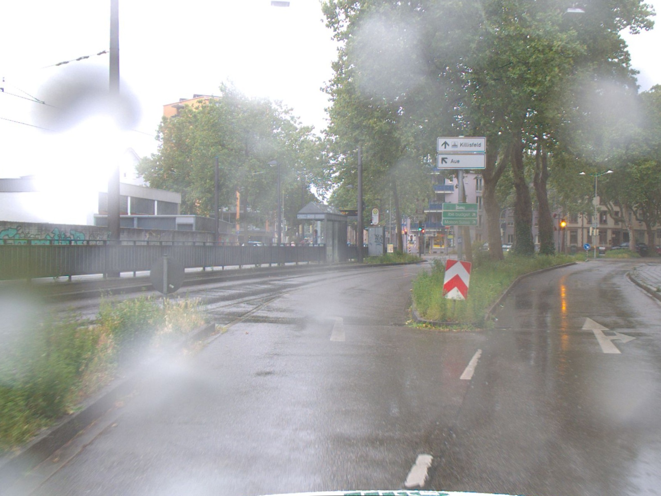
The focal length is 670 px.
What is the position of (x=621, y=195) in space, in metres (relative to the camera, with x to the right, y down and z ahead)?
(32.50, -5.60, 73.19)

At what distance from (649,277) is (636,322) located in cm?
1410

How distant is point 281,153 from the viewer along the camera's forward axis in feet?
209

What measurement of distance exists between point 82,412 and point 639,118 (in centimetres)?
8104

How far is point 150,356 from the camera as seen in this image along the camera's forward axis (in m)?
7.50

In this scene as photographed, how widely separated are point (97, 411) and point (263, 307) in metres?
10.1

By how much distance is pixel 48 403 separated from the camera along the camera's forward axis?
517 cm

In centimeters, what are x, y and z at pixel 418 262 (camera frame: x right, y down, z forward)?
(181, 29, 1362)

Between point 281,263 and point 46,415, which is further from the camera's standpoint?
point 281,263

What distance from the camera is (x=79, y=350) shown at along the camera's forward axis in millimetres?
6090

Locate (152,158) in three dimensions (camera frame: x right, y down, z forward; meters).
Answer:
(-19.90, -9.52, 75.58)

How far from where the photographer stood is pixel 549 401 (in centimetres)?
1280

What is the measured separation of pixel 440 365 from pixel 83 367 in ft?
28.5

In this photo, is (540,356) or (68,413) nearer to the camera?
(68,413)

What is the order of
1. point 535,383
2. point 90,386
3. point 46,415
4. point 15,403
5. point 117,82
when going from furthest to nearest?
point 117,82 > point 535,383 > point 90,386 > point 46,415 > point 15,403

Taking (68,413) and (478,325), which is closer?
(68,413)

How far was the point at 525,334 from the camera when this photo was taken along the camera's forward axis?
1305cm

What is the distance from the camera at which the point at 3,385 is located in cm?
479

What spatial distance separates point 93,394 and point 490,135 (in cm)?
1858

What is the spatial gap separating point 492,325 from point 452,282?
1152mm

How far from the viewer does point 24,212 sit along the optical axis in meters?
43.1

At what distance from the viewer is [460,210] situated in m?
18.7

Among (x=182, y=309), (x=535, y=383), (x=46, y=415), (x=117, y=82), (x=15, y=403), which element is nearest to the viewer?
(x=15, y=403)
